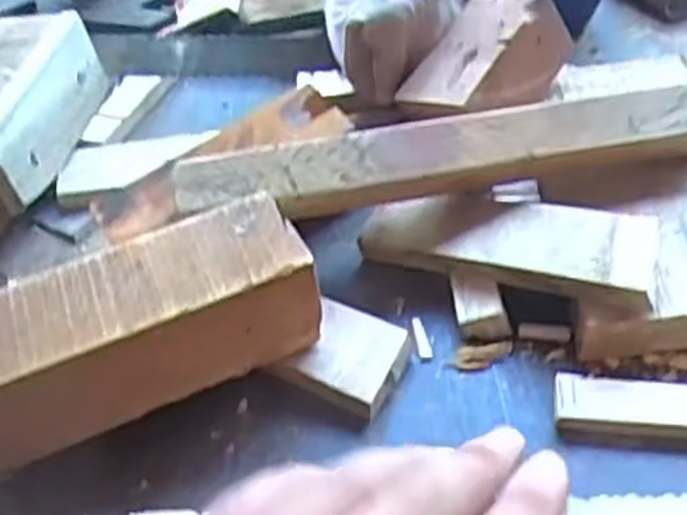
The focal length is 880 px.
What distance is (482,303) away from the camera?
32.1cm

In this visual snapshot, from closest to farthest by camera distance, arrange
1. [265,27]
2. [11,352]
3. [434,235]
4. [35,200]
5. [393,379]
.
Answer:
[11,352] < [393,379] < [434,235] < [35,200] < [265,27]

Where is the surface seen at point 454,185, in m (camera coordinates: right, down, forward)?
(0.042, -0.028, 0.336)

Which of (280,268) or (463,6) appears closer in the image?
(280,268)

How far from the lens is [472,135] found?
1.092 ft

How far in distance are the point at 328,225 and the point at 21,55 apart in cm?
15.8

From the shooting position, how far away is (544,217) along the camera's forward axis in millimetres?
327

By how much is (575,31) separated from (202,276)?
10.93 inches

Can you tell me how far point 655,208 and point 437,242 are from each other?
86 millimetres

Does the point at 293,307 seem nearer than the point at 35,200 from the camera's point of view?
Yes

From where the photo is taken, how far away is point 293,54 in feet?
1.50

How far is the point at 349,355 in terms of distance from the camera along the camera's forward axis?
1.016ft

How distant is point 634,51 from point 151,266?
28.5cm

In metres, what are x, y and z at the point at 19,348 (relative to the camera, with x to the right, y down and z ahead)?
(-0.101, 0.028, 0.277)

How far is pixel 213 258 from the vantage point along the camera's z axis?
29.2 centimetres

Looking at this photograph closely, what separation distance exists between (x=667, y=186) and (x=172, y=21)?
273mm

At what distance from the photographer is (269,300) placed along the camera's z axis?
289 mm

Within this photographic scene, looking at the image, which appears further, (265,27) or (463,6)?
(265,27)

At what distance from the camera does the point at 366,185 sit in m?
0.33

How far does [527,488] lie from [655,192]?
17.2cm

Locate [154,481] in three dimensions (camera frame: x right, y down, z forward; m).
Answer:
(-0.063, 0.074, 0.294)

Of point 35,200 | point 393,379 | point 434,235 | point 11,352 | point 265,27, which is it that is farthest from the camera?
point 265,27

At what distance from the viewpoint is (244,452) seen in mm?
300
